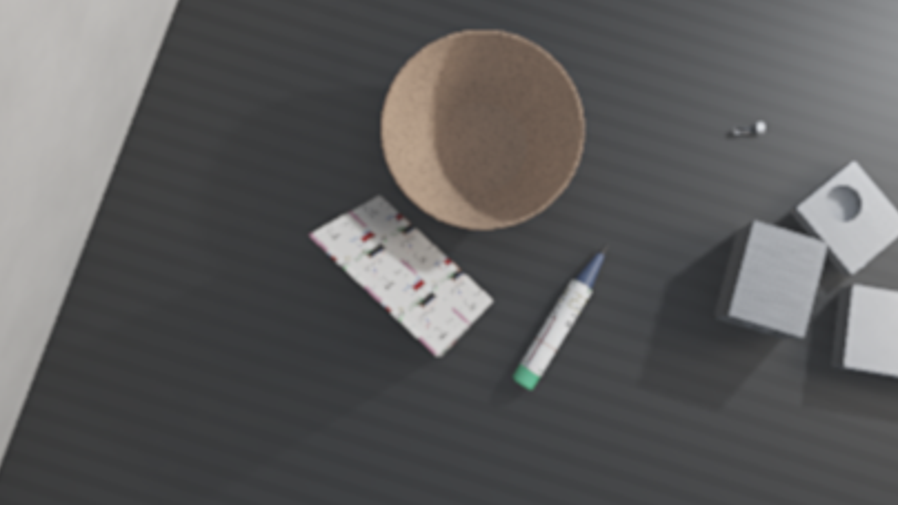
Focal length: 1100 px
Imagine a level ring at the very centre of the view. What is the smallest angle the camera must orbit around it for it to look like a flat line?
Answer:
84°
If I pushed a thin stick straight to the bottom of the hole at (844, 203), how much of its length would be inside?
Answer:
0.6 inches
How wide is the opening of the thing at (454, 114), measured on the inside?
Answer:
6.2 inches
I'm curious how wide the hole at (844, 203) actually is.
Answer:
1.3 inches
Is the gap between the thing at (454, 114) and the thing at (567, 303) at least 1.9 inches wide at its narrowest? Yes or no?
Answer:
yes
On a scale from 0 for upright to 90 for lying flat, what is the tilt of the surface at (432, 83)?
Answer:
32°
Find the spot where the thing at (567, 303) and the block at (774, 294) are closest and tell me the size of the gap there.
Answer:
4.1 inches
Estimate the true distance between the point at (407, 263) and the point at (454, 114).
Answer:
5.6 inches
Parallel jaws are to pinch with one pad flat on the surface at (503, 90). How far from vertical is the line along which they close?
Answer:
48°
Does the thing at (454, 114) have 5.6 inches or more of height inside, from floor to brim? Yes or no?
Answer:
no
